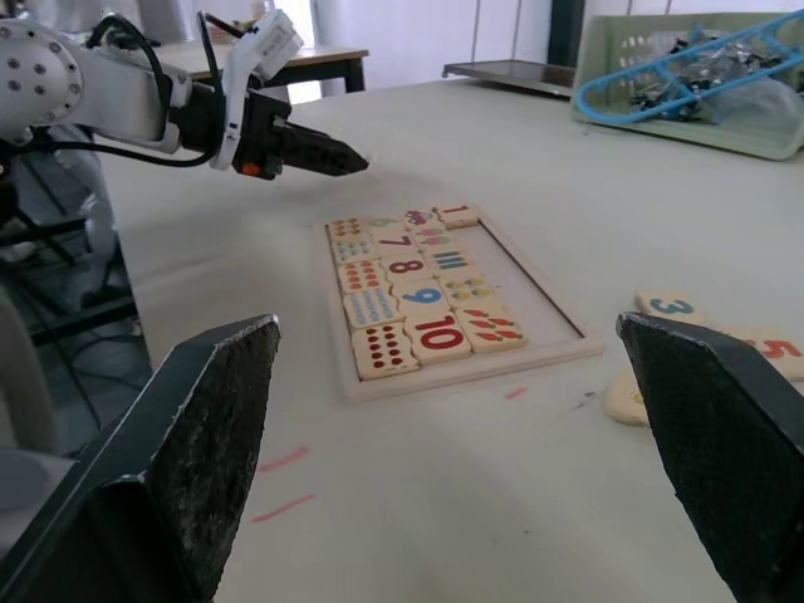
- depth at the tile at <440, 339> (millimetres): 245
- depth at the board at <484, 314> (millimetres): 261
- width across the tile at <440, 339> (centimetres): 2.6
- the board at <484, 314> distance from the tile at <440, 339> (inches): 1.2
